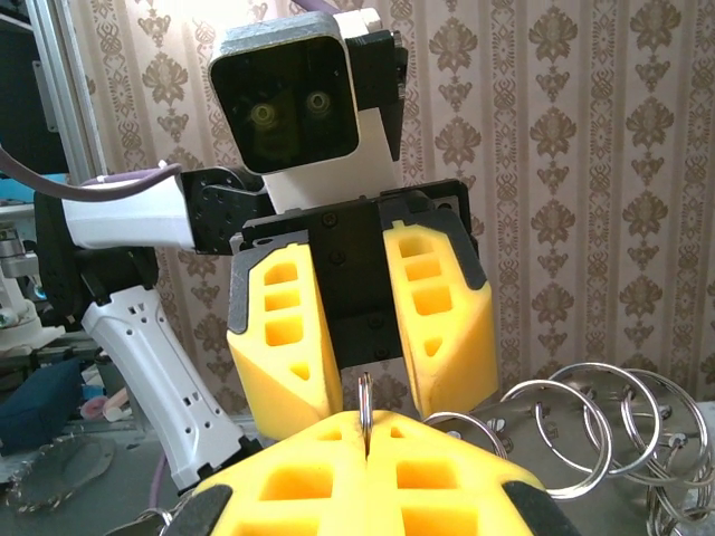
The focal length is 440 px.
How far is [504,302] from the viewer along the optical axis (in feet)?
2.332

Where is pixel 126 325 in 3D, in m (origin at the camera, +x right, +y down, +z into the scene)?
(-0.219, 0.054, 0.406)

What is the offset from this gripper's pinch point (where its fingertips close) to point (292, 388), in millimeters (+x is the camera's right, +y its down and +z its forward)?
(-18, -7, 11)

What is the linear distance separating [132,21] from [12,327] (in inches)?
36.24

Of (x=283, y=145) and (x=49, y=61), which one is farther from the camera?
(x=49, y=61)

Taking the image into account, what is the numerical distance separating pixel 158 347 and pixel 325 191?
0.315 m

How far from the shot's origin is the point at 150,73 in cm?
63.9

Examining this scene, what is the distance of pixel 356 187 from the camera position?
0.594 feet

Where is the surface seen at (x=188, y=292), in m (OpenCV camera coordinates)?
(-0.285, 0.040, 0.718)

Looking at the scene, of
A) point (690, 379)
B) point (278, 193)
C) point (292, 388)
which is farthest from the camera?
point (690, 379)

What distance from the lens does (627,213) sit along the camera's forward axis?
2.204ft

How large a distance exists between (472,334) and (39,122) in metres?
0.867

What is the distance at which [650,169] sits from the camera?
25.76 inches

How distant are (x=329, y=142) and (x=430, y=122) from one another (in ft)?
1.755

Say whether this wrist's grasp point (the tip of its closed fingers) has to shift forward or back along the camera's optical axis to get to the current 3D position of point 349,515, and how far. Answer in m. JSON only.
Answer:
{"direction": "back", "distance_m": 0.036}

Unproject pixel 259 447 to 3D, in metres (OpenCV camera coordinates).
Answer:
(-0.103, 0.184, 0.445)

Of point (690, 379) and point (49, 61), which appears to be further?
point (690, 379)

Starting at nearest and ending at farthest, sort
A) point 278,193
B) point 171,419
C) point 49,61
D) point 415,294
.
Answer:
point 415,294
point 278,193
point 171,419
point 49,61

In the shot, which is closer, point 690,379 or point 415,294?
point 415,294

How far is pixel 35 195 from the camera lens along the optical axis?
37.4cm

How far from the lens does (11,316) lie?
1.113m

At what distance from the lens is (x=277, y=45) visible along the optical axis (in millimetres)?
128

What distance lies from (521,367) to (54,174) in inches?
34.16

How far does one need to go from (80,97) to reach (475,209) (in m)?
0.616

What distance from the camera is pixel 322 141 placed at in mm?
152

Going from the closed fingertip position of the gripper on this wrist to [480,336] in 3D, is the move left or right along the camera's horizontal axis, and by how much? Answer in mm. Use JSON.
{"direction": "right", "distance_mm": 31}

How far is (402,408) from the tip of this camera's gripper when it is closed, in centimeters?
70.5
